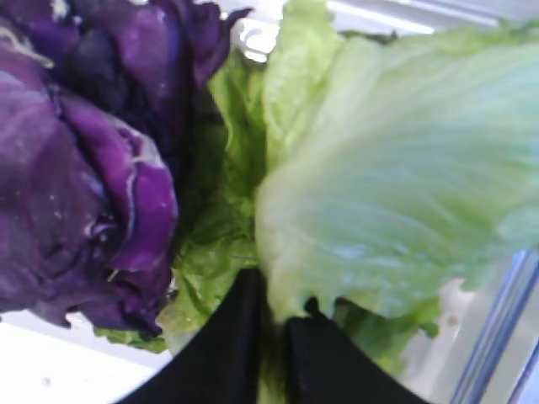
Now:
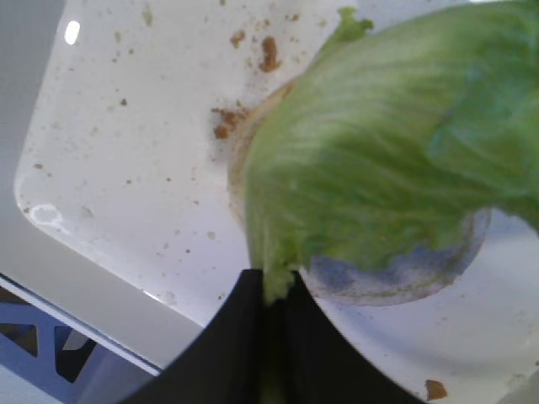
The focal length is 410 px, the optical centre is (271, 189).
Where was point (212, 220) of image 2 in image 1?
out of view
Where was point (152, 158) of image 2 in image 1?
out of view
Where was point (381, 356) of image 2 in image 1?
out of view
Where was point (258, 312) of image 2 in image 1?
on the gripper
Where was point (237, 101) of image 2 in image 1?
out of view
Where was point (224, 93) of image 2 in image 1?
out of view
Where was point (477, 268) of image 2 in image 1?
out of view
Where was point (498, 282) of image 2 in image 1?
out of view
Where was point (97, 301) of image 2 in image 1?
out of view
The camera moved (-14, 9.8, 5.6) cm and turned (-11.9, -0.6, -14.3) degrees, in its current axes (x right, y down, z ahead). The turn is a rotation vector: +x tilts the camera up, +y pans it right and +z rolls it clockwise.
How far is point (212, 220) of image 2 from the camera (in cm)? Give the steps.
In image 1: out of view, so can't triangulate
Depth by eye: about 17.2 cm
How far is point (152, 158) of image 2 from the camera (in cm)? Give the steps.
In image 1: out of view, so can't triangulate
Depth by eye: about 16.6 cm
